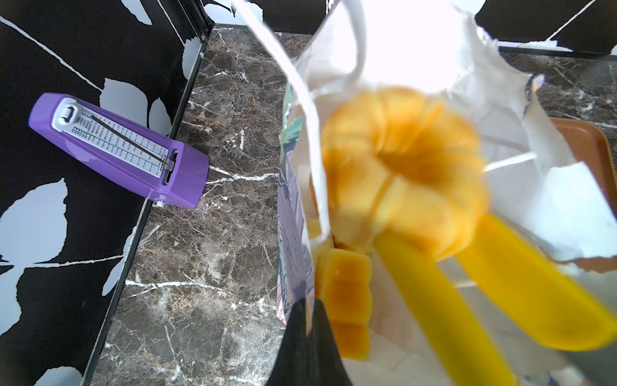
depth reading for the purple box at (x=120, y=150) (millimeters): 265
distance camera to the spot at pixel (x=79, y=41) (millimeters): 299
distance camera to the spot at pixel (x=142, y=162) (millimeters): 294
est. distance the purple box at (x=120, y=150) to the spot at pixel (x=142, y=162) (millimeters): 32
the spot at pixel (x=193, y=213) camera distance (millimeters): 378
